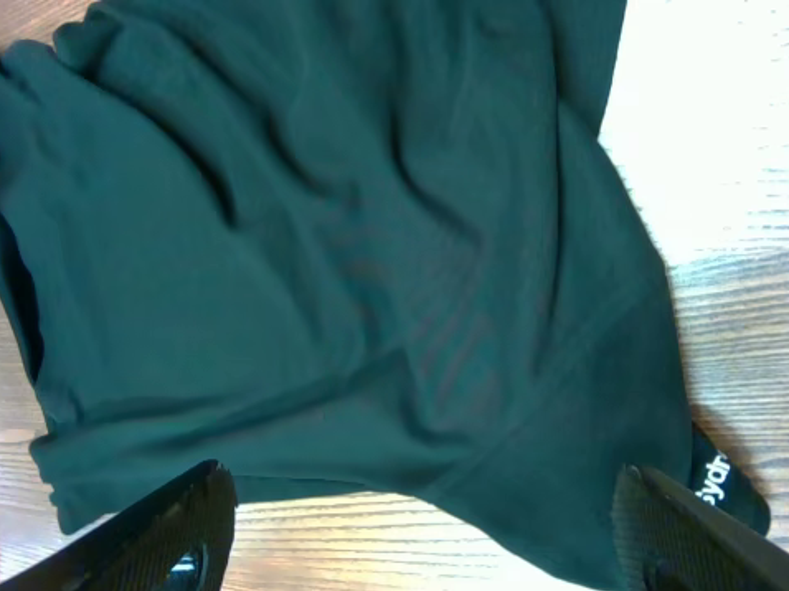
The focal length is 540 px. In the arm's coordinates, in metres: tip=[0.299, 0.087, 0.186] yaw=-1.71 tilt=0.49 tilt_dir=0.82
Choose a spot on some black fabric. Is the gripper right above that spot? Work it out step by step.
Black fabric: pixel (325, 274)
Spot straight below the gripper: (577, 314)
Error right in the image ≈ -0.148 m
Error up in the image ≈ 0.012 m
Image right, in the arm's axes = (cos(yaw), sin(yaw)) = (cos(-1.71), sin(-1.71)) = (-0.139, -0.990)
Image up, in the arm's axes = (-sin(yaw), cos(yaw)) = (0.990, -0.139)
Move = error right × image right + error up × image up = -0.148 × (-0.139, -0.990) + 0.012 × (0.990, -0.139) = (0.032, 0.145) m
Target = tip + move = (0.299, 0.087) + (0.032, 0.145) = (0.331, 0.232) m
Length of the move = √(0.032² + 0.145²) = 0.148 m
Lined up (within 0.02 m)? 0.148 ≥ 0.02, so no
